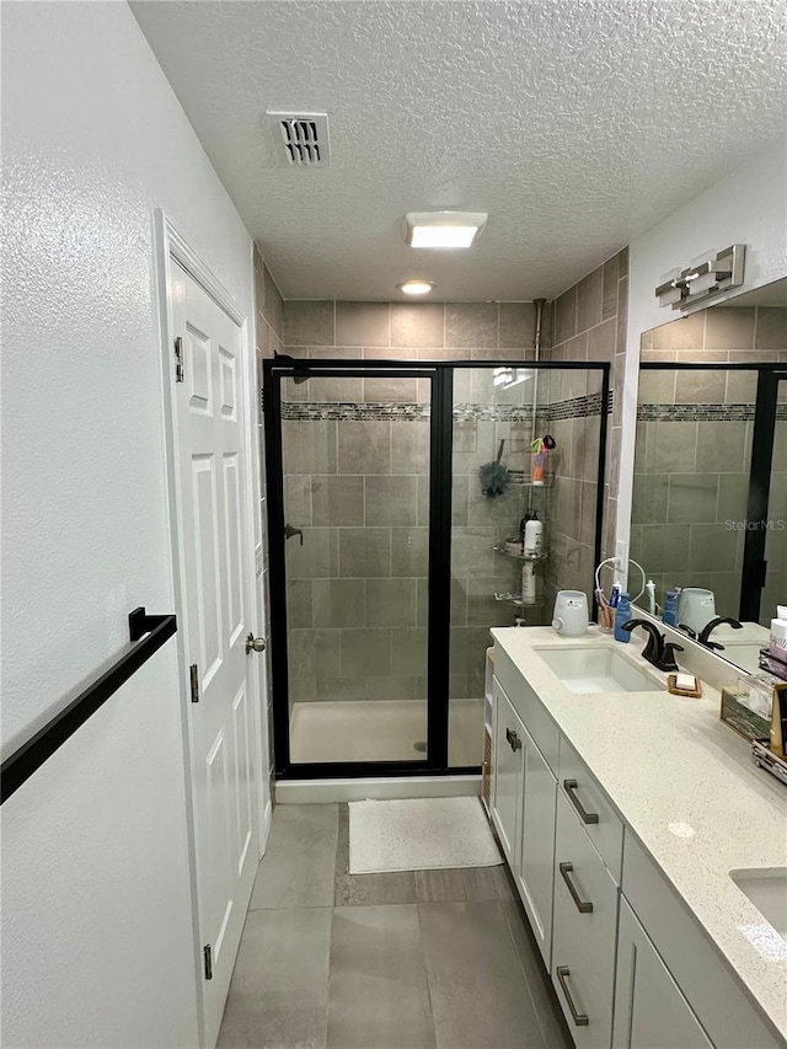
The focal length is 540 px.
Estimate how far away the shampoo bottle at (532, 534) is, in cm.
277.5
